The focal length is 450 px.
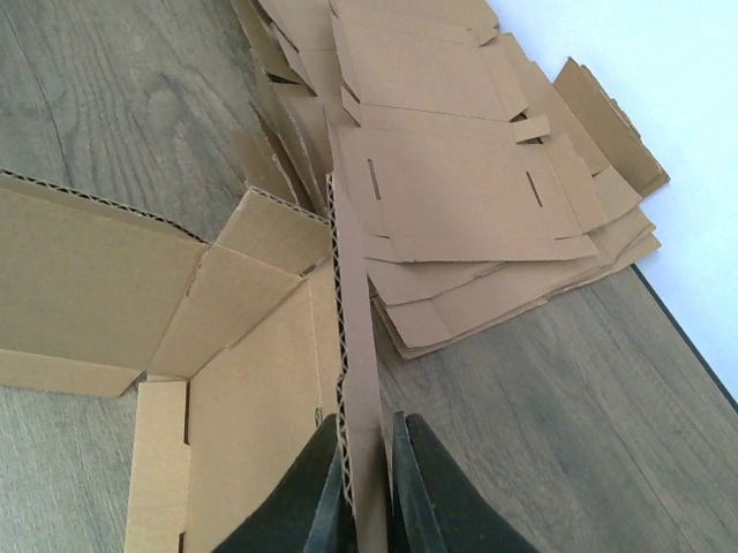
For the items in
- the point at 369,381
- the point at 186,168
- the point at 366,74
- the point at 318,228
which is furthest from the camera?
the point at 366,74

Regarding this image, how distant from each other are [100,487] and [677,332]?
566mm

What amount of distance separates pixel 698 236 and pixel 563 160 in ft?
0.545

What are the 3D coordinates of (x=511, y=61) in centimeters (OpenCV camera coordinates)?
(18.6, -27.7, 57.6)

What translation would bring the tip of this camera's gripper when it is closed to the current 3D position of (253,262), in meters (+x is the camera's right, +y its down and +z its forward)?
(-0.047, -0.040, 0.086)

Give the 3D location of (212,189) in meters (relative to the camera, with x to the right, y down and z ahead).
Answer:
(-0.131, -0.074, 0.380)

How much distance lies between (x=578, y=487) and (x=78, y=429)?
1.235ft

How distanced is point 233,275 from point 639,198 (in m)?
0.492

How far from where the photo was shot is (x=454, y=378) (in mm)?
379

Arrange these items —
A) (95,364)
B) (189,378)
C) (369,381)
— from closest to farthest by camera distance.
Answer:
1. (369,381)
2. (95,364)
3. (189,378)

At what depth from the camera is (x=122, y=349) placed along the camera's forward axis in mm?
234

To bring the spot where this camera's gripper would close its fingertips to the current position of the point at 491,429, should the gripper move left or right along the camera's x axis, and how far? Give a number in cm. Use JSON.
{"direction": "right", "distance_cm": 10.1}

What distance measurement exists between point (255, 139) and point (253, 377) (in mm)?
260

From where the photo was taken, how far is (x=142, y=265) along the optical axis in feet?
0.581

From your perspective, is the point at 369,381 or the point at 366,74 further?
the point at 366,74

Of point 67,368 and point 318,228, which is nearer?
point 318,228

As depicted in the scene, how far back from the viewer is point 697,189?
0.476m

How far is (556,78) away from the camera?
0.564m

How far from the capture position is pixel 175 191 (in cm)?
36.7

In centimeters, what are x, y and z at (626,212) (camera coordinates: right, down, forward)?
(29.6, -7.3, 50.9)

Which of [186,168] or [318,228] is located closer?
[318,228]

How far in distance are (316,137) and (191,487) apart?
313 mm

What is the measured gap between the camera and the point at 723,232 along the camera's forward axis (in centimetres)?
46.7

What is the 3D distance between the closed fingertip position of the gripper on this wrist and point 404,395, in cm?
26.9

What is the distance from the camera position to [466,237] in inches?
17.13

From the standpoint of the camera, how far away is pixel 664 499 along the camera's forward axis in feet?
1.303

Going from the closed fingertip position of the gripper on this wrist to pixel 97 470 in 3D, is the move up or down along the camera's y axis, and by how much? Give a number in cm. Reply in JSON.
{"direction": "down", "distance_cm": 8.2}
